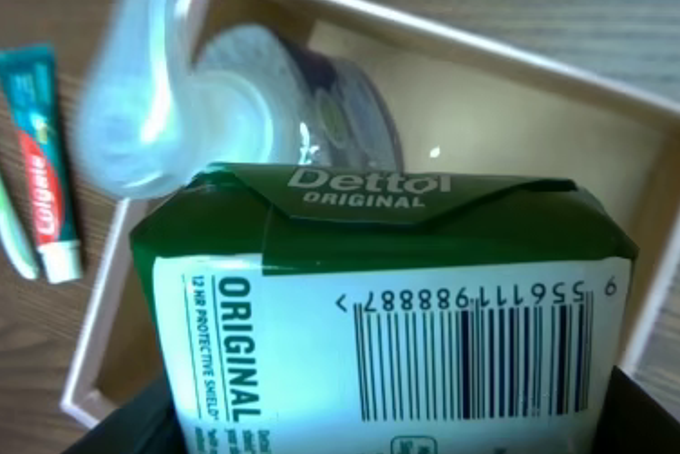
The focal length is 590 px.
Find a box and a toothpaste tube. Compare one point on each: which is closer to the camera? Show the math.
Box: pixel (500, 111), depth ≈ 28.0 cm
Toothpaste tube: pixel (26, 66), depth ≈ 35.4 cm
Compare the depths: 28.0 < 35.4
Closer to the camera: box
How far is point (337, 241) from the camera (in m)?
0.062
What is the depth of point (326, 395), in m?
0.064
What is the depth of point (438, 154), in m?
0.288
